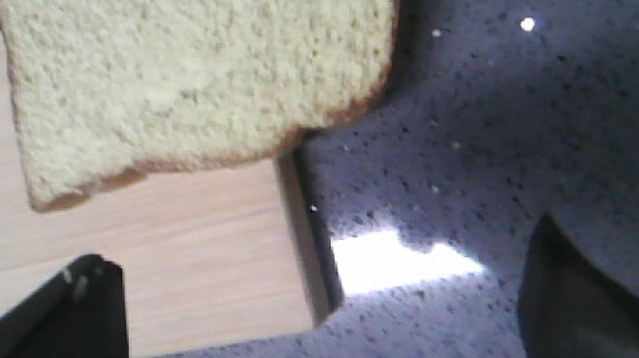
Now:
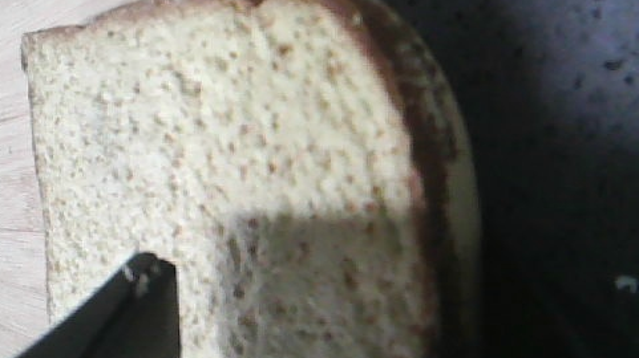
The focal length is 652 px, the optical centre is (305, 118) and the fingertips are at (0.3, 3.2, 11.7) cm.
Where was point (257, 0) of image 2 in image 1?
out of view
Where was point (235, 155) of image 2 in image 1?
out of view
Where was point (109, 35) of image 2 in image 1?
out of view
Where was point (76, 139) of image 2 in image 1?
out of view
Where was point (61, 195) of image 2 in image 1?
[33, 10]
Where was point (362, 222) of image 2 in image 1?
out of view
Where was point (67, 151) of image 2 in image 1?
out of view
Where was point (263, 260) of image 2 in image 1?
out of view
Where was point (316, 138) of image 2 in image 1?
out of view
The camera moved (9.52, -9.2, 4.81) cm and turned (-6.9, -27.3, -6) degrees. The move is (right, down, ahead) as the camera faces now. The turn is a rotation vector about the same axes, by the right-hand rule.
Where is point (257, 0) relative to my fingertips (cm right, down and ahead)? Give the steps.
Same point in image 1: out of view, so can't triangulate
Depth ~ 12.2 cm
Right of the camera = (x - centre x) * depth / focal length = (257 - 305) * 12.2 / 652 = -0.9 cm
Down from the camera = (y - centre y) * depth / focal length = (0 - 118) * 12.2 / 652 = -2.2 cm
Offset = (right, down, depth) - fingertips = (-0.9, -2.2, 12.2) - (0.3, 3.2, 11.7) = (-1.2, -5.4, 0.5) cm
Would closing now pinch that exact spot? no
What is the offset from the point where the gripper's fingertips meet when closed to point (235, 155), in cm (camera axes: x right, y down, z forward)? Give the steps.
Same point in image 1: out of view, so can't triangulate
Depth ~ 12.9 cm
Right of the camera = (x - centre x) * depth / focal length = (235 - 305) * 12.9 / 652 = -1.4 cm
Down from the camera = (y - centre y) * depth / focal length = (155 - 118) * 12.9 / 652 = 0.7 cm
Offset = (right, down, depth) - fingertips = (-1.4, 0.7, 12.9) - (0.3, 3.2, 11.7) = (-1.7, -2.5, 1.2) cm
Would closing now pinch that exact spot? no
